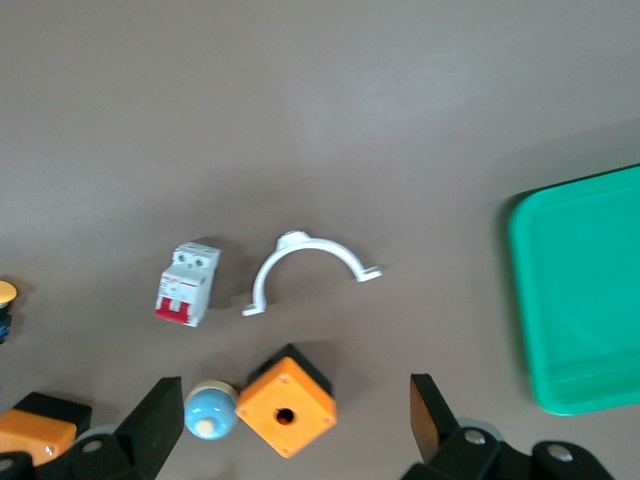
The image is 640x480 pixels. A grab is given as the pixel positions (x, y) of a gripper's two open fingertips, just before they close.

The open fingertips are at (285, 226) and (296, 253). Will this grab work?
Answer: Yes

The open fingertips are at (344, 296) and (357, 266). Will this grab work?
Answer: No

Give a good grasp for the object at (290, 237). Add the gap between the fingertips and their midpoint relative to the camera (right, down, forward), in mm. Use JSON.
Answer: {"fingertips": [[287, 221], [299, 256]], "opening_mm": 40, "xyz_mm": [-31, -3, 414]}

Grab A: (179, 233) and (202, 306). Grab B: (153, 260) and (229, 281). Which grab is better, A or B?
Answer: B

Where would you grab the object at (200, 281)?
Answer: [[154, 281], [221, 288]]

